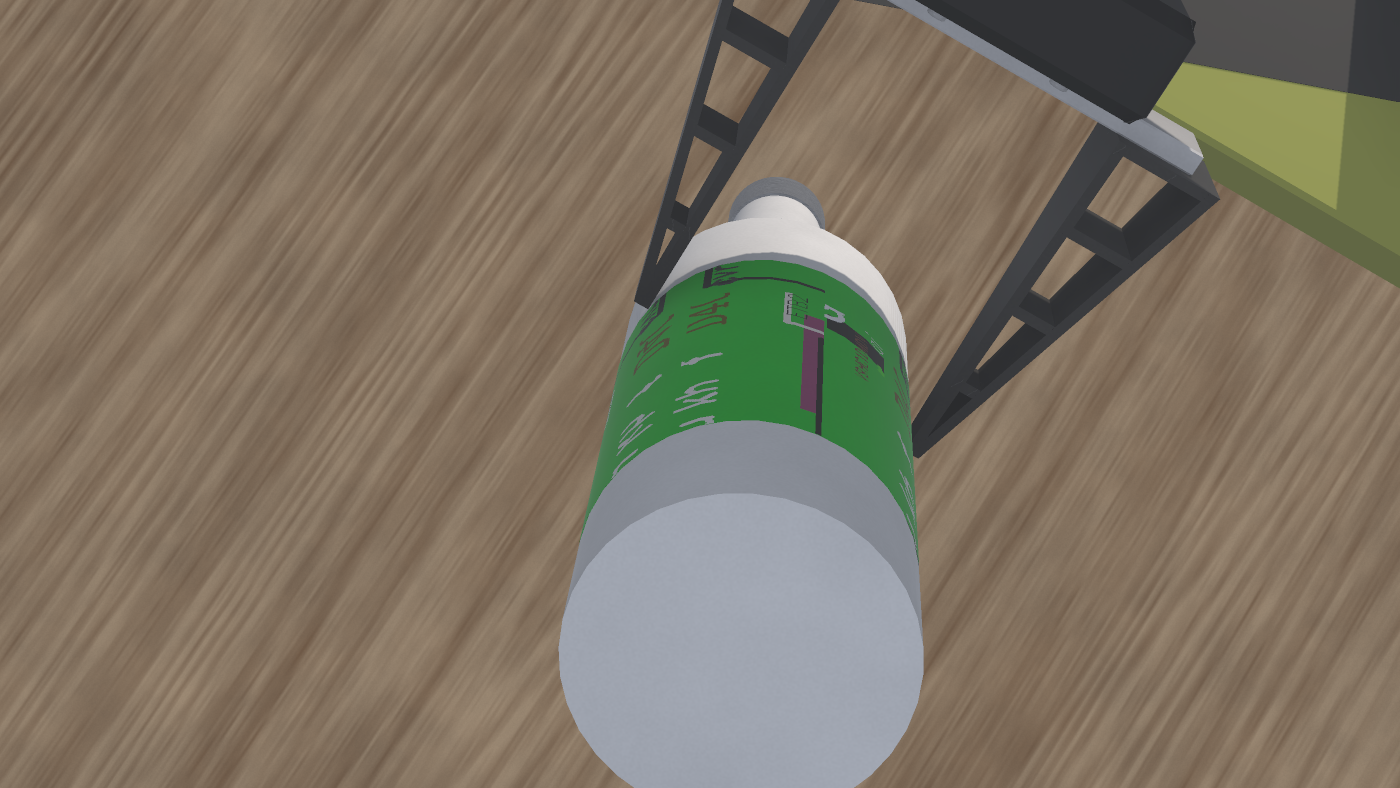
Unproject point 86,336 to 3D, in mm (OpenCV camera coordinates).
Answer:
(-362, -34, 1612)

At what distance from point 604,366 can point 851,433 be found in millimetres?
1008

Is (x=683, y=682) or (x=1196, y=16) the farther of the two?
(x=1196, y=16)

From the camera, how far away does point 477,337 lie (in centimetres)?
161.2

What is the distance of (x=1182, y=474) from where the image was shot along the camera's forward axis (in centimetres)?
159.2

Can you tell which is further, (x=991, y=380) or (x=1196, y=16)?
(x=1196, y=16)

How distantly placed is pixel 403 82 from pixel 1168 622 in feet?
1.827

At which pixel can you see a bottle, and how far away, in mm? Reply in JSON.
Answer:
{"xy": [752, 519], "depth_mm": 556}

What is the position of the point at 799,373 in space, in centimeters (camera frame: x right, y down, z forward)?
(2.3, -0.5, 62.2)

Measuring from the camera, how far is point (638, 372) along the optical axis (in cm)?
65.4

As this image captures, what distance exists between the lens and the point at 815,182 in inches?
64.46

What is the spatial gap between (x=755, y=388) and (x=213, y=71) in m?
1.106

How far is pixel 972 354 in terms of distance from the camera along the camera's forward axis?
0.691 meters

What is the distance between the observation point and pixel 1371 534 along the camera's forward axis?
1584 mm

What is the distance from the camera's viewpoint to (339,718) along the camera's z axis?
1555mm

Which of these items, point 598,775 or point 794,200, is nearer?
point 794,200

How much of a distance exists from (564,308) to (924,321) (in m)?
0.213

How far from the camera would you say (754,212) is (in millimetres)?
813
